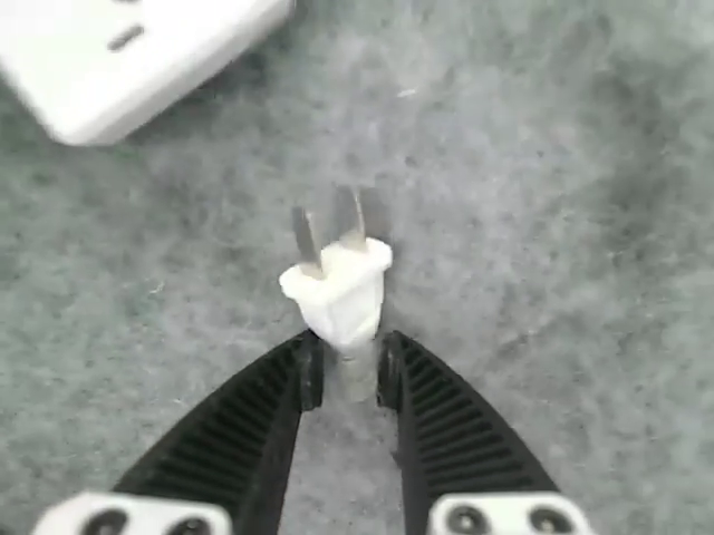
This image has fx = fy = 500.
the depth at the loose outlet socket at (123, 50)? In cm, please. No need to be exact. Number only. 8
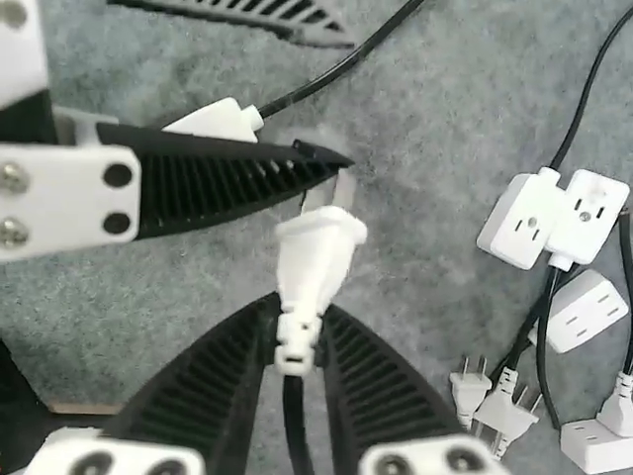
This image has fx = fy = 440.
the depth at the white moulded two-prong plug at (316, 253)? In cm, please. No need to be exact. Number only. 11
